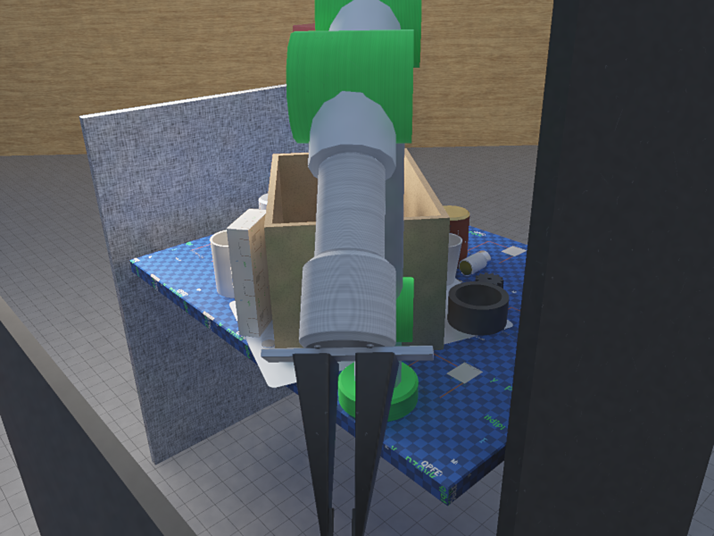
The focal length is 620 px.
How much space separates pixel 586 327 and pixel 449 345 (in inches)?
15.65

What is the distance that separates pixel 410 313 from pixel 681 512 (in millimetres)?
780

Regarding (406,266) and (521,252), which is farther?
(521,252)

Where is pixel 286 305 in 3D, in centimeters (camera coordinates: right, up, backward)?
(-10.3, -5.6, -91.2)

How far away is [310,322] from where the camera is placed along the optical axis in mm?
394

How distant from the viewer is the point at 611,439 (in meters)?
0.752

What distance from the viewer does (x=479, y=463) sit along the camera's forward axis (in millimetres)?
748

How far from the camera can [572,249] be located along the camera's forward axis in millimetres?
527

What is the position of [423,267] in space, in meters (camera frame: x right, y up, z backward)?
(0.097, 0.001, -0.905)

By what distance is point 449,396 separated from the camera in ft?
2.840

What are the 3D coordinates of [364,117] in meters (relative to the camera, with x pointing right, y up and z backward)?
(0.005, 0.106, -0.436)

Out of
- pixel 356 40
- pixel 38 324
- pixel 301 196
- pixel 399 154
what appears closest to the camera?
pixel 356 40

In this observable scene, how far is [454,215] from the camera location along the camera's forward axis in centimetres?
118.7

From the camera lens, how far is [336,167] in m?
0.432

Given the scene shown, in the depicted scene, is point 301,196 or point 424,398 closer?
point 424,398

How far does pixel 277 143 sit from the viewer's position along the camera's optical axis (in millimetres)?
1551

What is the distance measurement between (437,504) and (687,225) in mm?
1001

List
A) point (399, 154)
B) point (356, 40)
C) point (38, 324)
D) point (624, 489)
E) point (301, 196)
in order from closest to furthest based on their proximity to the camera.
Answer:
point (356, 40), point (399, 154), point (624, 489), point (301, 196), point (38, 324)

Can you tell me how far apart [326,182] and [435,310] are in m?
0.538

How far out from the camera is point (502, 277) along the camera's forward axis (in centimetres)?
114.6

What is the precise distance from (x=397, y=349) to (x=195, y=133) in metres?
1.129

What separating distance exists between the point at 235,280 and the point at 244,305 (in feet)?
0.148

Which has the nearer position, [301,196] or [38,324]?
[301,196]
